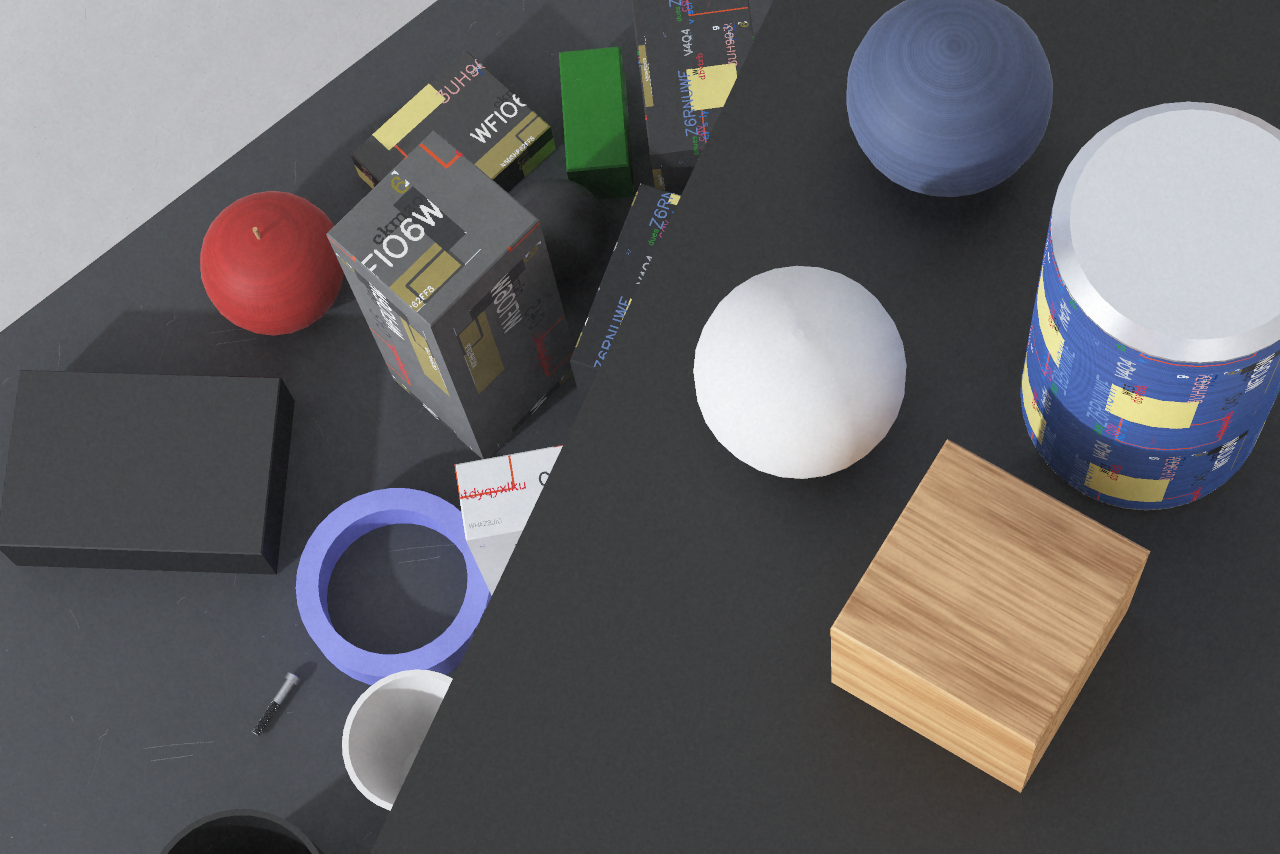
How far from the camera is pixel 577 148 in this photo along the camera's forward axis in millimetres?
1392

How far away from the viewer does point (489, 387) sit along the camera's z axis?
1.311m

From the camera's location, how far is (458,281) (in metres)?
1.204

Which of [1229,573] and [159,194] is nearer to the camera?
[1229,573]

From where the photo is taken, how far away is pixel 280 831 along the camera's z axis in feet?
4.150

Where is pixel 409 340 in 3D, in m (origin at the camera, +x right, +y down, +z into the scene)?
(-0.110, -0.041, 1.268)

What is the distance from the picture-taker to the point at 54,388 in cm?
137.1

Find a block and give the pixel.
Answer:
(596, 121)

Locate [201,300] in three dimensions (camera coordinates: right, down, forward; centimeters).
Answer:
(-23.5, -6.8, 142.3)

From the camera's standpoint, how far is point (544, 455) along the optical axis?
1.210 m

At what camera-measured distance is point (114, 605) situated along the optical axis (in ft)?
4.495

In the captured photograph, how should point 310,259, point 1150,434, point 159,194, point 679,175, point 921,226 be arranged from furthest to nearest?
point 159,194 → point 310,259 → point 679,175 → point 921,226 → point 1150,434

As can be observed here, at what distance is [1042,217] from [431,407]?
0.666 m

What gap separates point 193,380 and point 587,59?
0.268m

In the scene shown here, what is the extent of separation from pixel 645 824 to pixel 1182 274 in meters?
0.207

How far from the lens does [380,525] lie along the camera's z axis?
137.1cm

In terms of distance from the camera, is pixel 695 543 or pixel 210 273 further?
pixel 210 273

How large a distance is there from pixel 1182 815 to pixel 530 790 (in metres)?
0.171
